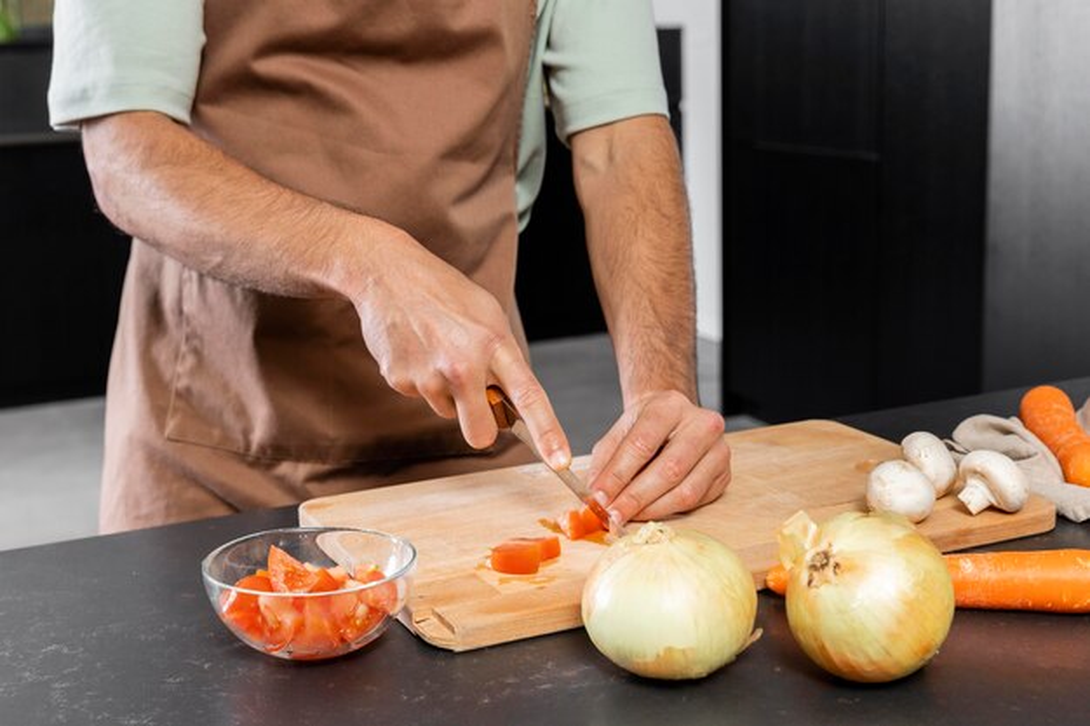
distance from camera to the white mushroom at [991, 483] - 153 centimetres
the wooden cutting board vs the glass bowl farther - The wooden cutting board
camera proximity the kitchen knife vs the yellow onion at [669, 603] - The yellow onion
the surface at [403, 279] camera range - 152 centimetres
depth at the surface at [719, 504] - 161 centimetres
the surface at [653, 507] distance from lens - 157 centimetres
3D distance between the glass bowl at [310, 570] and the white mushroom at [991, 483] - 45 centimetres
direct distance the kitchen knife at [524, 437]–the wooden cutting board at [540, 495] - 6 centimetres
